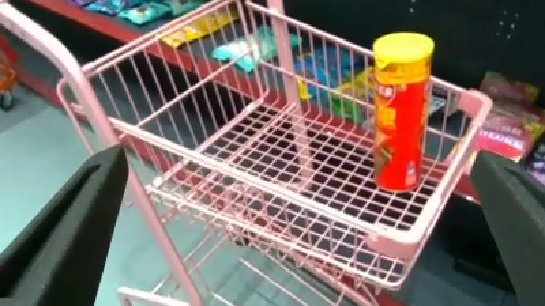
Query: Where along the depth axis is the point at [364, 27], counting from the camera?
Result: about 43.0 inches
Query: Could you estimate how far the point at [386, 57] is from the camera?
Result: about 20.1 inches
Query: Quick check: how far is the point at [364, 27] from the point at [386, 57]?
Result: about 24.4 inches
Query: Guess how far the point at [55, 170] is from the lens.
Result: about 60.8 inches
Query: What distance separates the point at [258, 298] from the camera?
Result: about 44.1 inches
Query: So how far away from us is the point at [354, 2] in this picture?
Result: about 42.4 inches
Query: Depth reading at the point at [431, 7]?
Result: about 38.4 inches
Query: How far into the scene is the point at [541, 45], counting from the camera?
Result: about 34.7 inches
